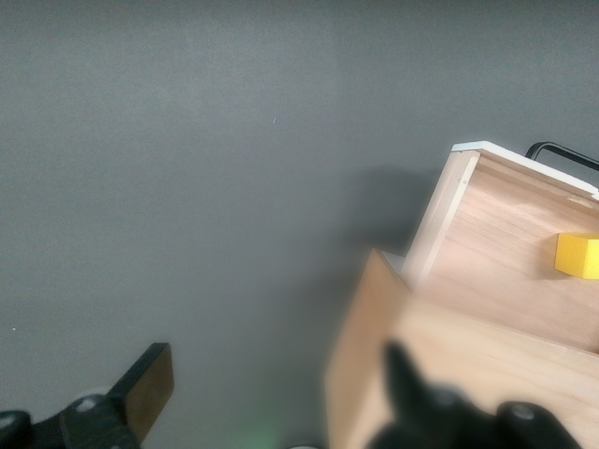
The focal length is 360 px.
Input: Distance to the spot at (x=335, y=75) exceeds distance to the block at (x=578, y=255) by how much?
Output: 10 centimetres.
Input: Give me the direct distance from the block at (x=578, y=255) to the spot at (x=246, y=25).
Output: 54 centimetres.
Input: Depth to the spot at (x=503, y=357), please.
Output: 40 centimetres.
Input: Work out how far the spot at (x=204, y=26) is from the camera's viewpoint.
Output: 52 centimetres.
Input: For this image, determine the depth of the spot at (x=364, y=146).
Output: 56 centimetres.
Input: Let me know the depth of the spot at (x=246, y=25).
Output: 52 centimetres.
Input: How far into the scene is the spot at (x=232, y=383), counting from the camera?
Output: 66 centimetres.
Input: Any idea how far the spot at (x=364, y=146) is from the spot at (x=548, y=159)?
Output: 29 centimetres.
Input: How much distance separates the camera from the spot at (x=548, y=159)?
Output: 56 centimetres.
